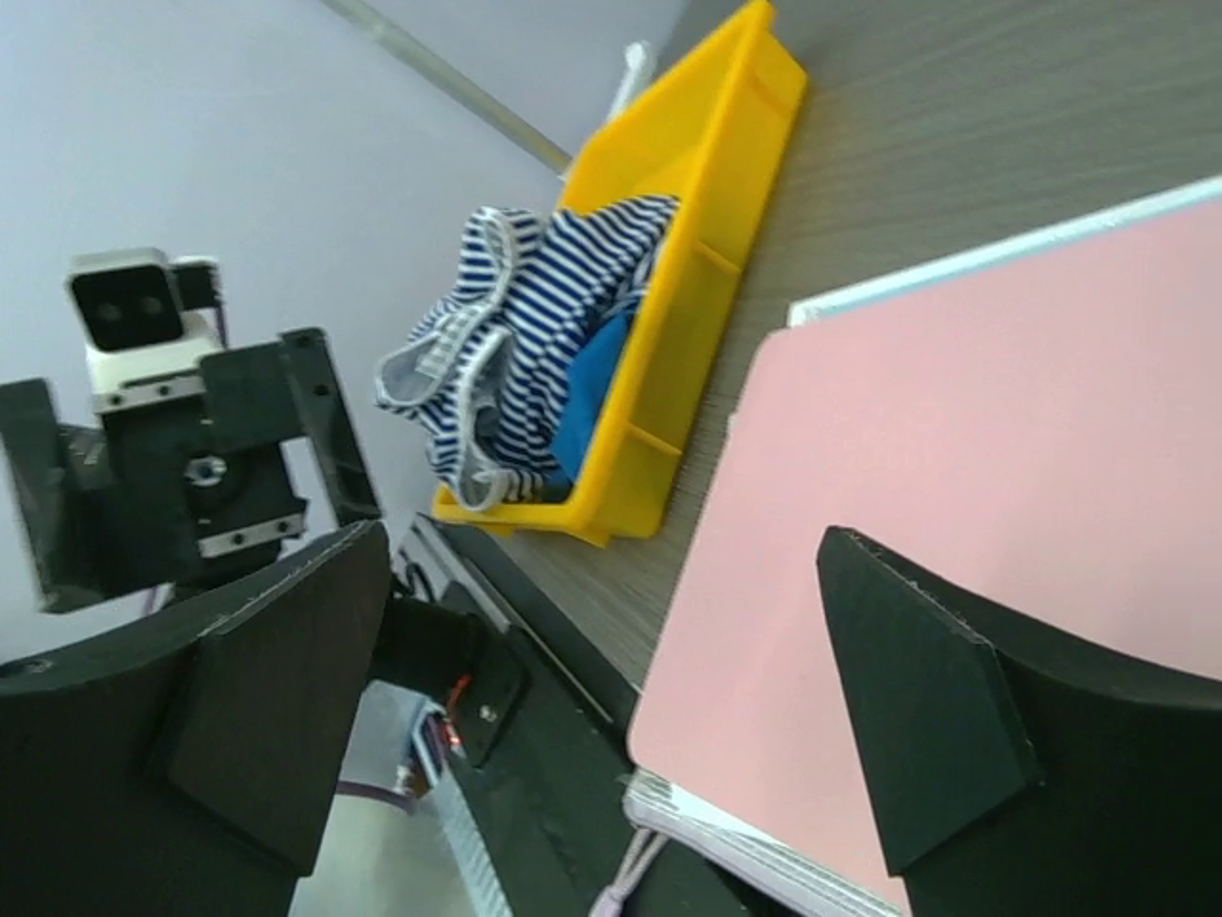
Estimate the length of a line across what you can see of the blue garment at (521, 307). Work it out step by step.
Actual size ≈ 19.8 cm
Endpoints: (440, 476), (568, 211)
Size in the image = √((568 − 440)² + (476 − 211)²) = 294 px
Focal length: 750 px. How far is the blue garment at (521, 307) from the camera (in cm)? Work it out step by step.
Depth = focal length × actual size ÷ size in the image = 750 × 19.8 ÷ 294 = 50.5 cm
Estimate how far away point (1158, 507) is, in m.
0.196
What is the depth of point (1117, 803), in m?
0.063
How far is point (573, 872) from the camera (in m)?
0.360
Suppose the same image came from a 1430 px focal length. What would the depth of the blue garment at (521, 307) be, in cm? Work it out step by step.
Depth = focal length × actual size ÷ size in the image = 1430 × 19.8 ÷ 294 = 96.3 cm
